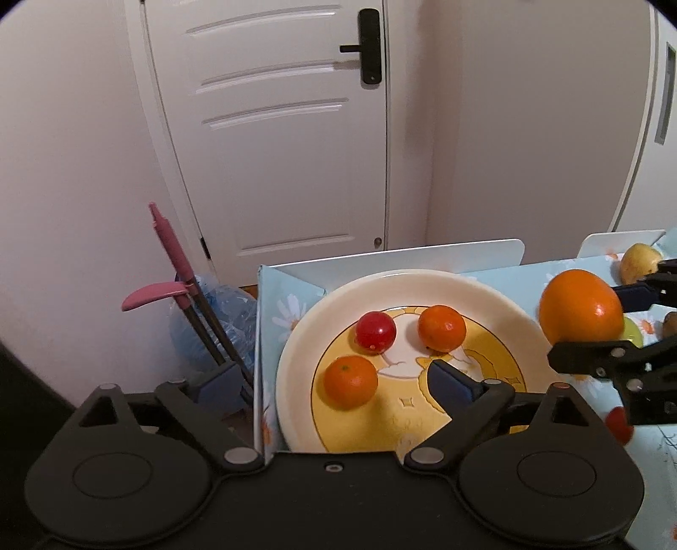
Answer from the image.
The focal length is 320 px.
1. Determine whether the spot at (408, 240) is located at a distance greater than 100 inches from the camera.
no
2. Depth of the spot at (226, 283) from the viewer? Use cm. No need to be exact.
140 centimeters
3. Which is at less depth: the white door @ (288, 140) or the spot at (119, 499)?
the spot at (119, 499)
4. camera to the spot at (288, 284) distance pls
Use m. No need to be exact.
0.26 meters
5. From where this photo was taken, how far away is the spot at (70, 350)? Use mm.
462 millimeters
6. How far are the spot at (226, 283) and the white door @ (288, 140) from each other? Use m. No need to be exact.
0.72 meters
